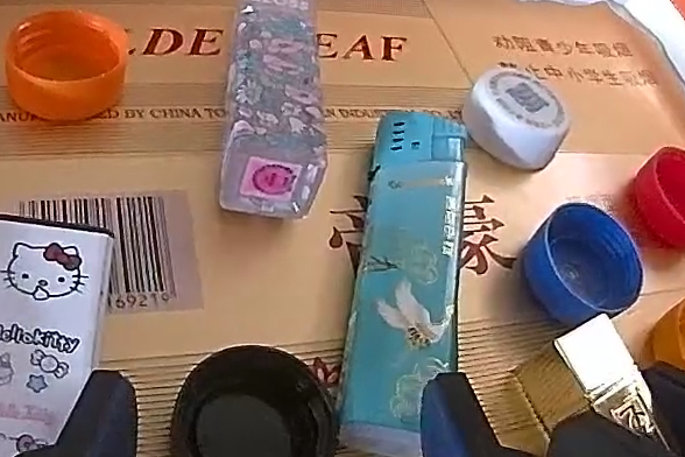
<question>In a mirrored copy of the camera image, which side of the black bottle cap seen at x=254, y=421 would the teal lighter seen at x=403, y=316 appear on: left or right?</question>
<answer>left</answer>
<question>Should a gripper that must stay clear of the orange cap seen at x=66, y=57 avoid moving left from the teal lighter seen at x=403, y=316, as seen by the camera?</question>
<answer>yes</answer>
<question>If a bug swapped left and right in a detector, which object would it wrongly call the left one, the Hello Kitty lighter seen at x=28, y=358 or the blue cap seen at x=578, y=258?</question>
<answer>the blue cap</answer>
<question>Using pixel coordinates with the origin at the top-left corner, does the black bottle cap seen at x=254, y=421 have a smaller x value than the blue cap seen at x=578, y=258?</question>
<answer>yes</answer>
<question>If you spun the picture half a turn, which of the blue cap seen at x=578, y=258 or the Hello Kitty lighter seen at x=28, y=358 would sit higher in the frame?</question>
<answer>the Hello Kitty lighter</answer>
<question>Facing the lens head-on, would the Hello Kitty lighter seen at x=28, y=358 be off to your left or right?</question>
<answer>right</answer>
